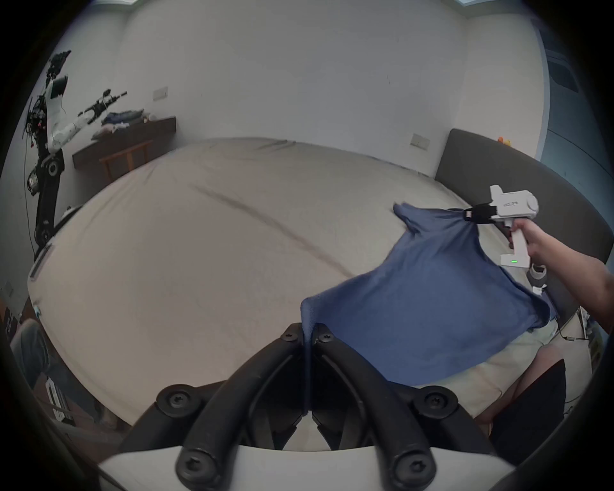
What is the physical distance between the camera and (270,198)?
18.00 inches

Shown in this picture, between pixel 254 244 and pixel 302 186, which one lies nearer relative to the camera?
pixel 254 244

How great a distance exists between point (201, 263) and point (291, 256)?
0.151m

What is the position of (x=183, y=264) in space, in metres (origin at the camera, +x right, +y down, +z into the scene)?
(-0.202, 0.030, 0.253)

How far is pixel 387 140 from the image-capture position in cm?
114.9

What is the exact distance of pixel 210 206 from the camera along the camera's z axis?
1.302 ft

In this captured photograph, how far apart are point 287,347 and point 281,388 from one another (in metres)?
0.021

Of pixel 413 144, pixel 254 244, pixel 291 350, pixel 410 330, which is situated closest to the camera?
pixel 291 350

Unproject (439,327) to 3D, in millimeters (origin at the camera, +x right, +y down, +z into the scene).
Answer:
(199, 122, 210)

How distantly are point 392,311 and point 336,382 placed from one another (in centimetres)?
20.2

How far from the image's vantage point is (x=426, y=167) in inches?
48.99

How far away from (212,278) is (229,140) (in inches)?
47.29

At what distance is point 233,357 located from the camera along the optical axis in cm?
16.9

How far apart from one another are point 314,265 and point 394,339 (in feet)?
0.550

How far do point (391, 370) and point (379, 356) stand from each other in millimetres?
23

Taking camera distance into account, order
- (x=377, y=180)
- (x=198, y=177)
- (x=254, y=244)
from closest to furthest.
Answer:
(x=254, y=244) → (x=198, y=177) → (x=377, y=180)

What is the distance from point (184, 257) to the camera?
0.266 metres

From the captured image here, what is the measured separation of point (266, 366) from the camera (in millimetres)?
64

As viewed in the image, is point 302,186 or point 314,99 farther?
point 314,99

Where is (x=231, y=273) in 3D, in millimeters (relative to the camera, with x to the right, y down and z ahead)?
(-115, 42, 260)

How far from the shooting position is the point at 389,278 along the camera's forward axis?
0.274 m

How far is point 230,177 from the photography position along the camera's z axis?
54.2 centimetres
